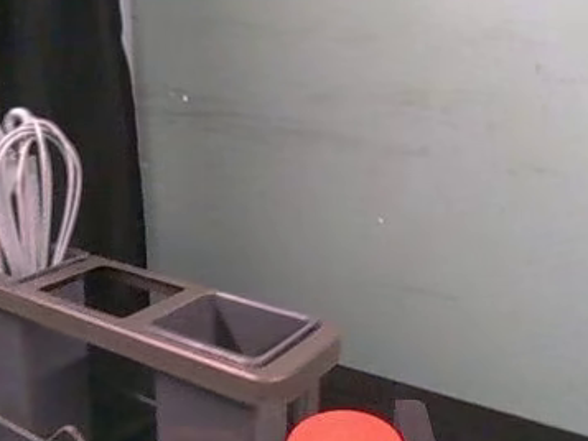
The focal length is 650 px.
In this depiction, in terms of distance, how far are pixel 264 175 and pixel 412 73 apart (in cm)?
26.1

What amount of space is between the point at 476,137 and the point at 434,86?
79mm

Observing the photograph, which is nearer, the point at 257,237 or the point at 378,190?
the point at 378,190

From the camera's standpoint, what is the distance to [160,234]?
104.4cm

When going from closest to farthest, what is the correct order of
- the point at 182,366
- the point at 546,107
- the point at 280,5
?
the point at 182,366
the point at 546,107
the point at 280,5

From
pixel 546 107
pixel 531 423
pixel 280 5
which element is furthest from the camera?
pixel 280 5

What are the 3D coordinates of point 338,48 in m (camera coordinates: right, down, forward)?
(0.057, -0.219, 0.815)

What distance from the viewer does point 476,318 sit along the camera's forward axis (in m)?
0.817

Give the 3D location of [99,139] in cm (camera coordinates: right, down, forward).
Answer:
(-29.1, -12.3, 97.0)

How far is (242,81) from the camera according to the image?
0.898 meters

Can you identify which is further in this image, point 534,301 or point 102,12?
point 102,12

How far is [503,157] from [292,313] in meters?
0.522

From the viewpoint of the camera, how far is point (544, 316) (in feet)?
2.543

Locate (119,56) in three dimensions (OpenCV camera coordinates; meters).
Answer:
(-0.259, -0.244, 0.953)

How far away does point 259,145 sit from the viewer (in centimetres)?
91.0

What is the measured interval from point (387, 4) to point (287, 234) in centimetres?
34.4

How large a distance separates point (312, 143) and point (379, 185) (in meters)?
0.109

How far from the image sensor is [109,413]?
19.91 inches

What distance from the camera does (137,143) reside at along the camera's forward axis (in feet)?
3.284

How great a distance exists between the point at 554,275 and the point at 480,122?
19.8cm

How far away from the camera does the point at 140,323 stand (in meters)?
0.292

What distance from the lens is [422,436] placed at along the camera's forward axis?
0.492ft

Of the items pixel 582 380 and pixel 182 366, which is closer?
pixel 182 366
